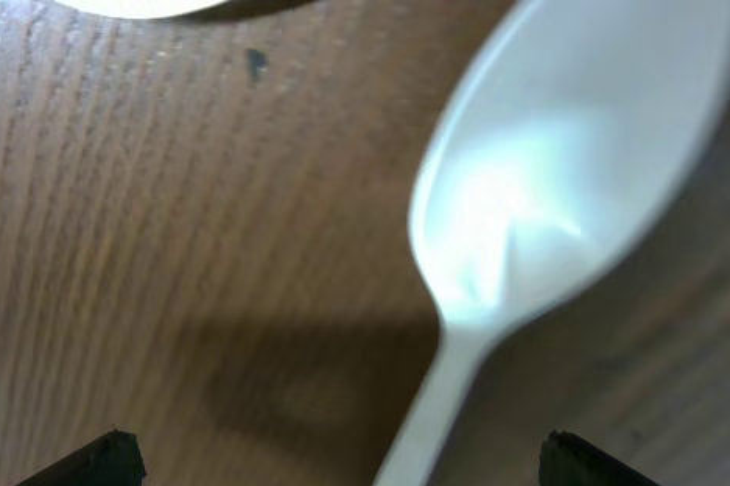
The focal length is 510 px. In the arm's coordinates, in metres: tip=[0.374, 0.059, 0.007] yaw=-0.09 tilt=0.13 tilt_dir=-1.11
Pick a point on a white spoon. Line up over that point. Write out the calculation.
White spoon: pixel (582, 114)
Where the gripper would land: (325, 391)
Gap right in the image: about 0.037 m
Gap up in the image: about 0.061 m
Image right, in the arm's axes = (cos(yaw), sin(yaw)) = (cos(-0.09), sin(-0.09)) = (0.996, -0.090)
Image up, in the arm's axes = (-sin(yaw), cos(yaw)) = (0.090, 0.996)
Move = gap right * image right + gap up * image up = 0.037 * (0.996, -0.090) + 0.061 * (0.090, 0.996) = (0.042, 0.057) m
Goal = tip + move = (0.374, 0.059) + (0.042, 0.057) = (0.416, 0.116) m
Distance to move = sqrt(0.042^2 + 0.057^2) = 0.071 m
Lined up already (within 0.02 m)? 0.071 >= 0.02, so no
